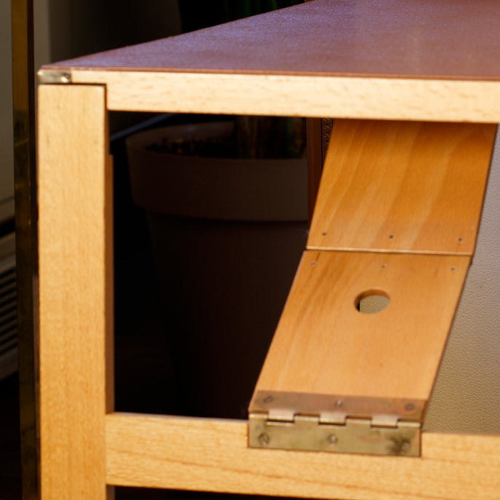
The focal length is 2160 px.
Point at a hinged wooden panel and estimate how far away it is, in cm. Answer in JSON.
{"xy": [403, 186], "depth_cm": 177.2}
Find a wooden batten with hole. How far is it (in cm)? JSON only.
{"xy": [373, 287], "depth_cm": 172.0}
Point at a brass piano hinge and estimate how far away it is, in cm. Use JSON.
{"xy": [334, 425], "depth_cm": 163.9}
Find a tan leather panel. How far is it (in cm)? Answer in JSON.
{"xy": [471, 34], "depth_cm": 180.9}
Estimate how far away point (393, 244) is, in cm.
175.1
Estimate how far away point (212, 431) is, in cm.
167.0
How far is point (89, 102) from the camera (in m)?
1.642
